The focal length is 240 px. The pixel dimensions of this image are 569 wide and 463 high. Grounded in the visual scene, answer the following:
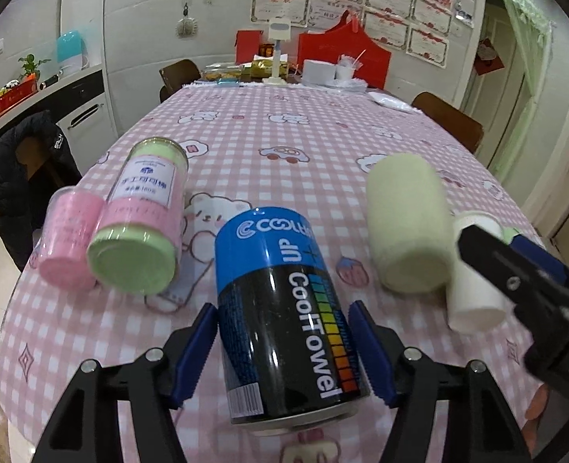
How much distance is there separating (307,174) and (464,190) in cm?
29.2

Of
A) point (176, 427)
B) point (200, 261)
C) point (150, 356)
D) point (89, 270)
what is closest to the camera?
point (150, 356)

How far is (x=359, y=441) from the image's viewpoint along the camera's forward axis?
0.101 metres

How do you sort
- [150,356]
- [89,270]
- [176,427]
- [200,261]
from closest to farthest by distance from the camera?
[150,356] < [176,427] < [89,270] < [200,261]

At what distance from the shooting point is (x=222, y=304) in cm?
11.1

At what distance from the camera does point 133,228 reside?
12.2 centimetres

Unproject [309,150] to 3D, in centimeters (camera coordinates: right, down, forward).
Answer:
(3.7, -12.0, 34.4)

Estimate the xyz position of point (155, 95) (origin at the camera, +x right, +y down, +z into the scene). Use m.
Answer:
(-0.720, -0.774, 1.066)

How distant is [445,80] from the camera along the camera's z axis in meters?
1.020

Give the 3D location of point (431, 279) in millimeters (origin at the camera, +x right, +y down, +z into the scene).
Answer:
(109, 34, 154)

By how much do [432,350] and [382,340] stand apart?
115 mm

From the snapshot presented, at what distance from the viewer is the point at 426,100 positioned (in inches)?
32.69

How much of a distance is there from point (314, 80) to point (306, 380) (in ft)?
2.996

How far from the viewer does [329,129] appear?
1.375 feet

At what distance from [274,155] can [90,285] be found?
0.879 ft

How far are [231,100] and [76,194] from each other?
1.534 ft

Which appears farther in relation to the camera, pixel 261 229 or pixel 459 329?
pixel 459 329

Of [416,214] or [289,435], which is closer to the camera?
[289,435]

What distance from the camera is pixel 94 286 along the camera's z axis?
15.2cm

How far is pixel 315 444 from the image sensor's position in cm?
10.0

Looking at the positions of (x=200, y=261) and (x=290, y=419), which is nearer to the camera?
(x=290, y=419)

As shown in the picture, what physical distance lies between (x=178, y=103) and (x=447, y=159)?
0.626 metres

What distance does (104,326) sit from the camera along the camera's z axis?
0.438 feet
